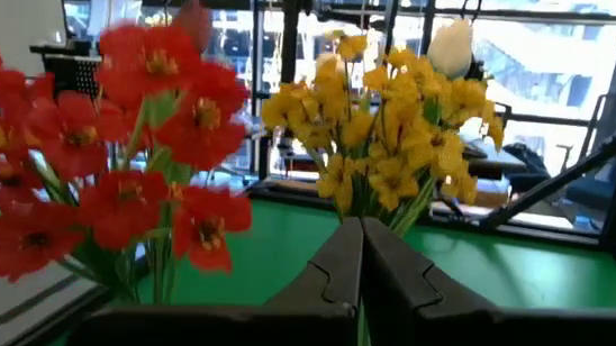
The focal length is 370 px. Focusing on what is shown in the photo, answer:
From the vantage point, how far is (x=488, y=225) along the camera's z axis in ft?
2.37

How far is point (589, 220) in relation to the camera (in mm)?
755

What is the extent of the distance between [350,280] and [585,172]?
0.77m

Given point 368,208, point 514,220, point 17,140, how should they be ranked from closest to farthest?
point 17,140
point 368,208
point 514,220

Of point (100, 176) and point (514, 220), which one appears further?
point (514, 220)

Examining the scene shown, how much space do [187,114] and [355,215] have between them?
150 millimetres

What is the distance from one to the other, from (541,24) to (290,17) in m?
3.10

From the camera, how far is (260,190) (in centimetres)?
87.0

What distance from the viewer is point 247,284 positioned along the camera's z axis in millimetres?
521

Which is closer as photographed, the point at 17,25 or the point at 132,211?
the point at 132,211

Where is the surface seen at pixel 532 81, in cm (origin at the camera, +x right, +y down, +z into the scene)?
(210.3, -85.9, 327.1)

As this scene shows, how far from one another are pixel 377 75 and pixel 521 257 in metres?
0.56

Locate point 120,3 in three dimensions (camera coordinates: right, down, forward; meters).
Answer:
(-1.706, -1.547, 3.383)

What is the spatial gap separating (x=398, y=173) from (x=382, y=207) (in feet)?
0.12

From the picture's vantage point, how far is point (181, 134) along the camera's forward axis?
0.18 m

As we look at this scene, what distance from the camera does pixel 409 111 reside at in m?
0.24

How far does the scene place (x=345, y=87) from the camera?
0.27 m

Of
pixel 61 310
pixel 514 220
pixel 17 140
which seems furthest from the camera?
pixel 514 220

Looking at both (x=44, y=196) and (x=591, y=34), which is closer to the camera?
(x=44, y=196)

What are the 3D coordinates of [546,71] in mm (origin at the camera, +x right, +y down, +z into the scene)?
(2210, -941, 3216)

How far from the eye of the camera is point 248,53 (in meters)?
3.51

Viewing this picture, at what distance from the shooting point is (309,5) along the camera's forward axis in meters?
1.13

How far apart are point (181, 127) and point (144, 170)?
2.8 cm
